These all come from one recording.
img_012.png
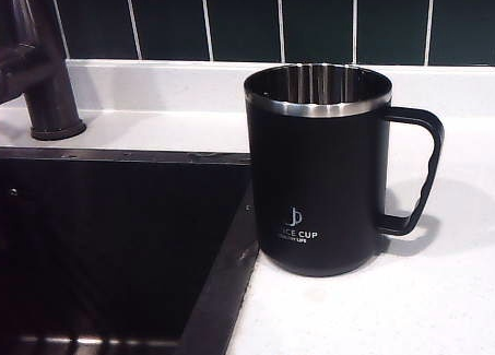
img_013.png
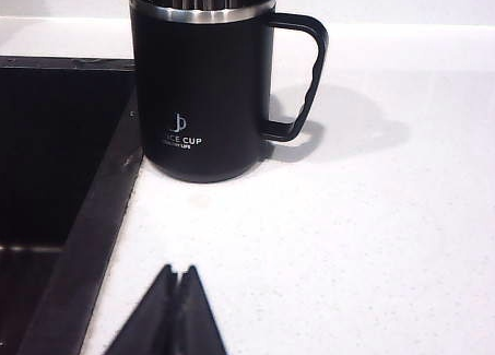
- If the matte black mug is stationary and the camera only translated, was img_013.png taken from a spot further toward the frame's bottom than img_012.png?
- Yes.
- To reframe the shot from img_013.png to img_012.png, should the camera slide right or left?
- Left.
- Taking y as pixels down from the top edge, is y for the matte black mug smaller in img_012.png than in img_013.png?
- No.
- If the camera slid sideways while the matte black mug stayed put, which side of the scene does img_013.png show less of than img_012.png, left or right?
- Left.
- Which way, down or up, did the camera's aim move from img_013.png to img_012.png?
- Up.
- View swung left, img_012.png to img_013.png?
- No.
